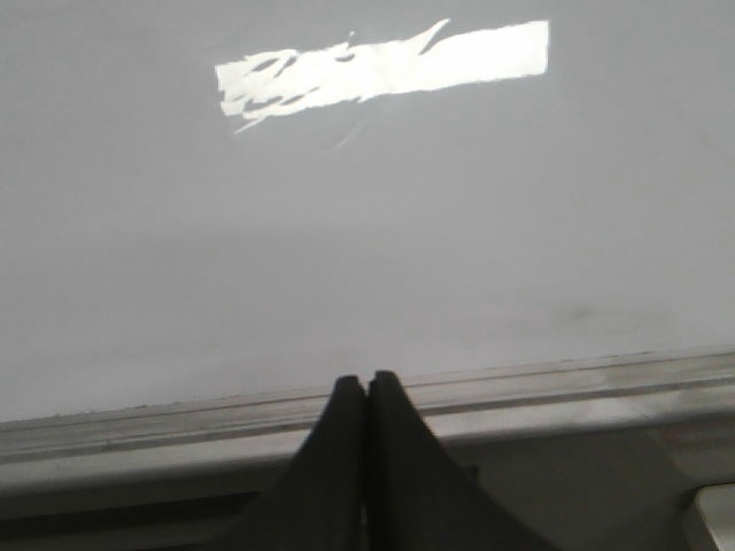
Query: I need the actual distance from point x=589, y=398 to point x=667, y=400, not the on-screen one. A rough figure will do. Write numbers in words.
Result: Two centimetres.
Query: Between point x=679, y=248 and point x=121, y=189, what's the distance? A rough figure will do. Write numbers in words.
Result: Eighteen centimetres.
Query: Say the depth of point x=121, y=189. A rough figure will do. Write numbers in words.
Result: Eighteen centimetres.
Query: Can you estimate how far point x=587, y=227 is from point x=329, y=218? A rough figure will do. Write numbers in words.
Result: Eight centimetres.
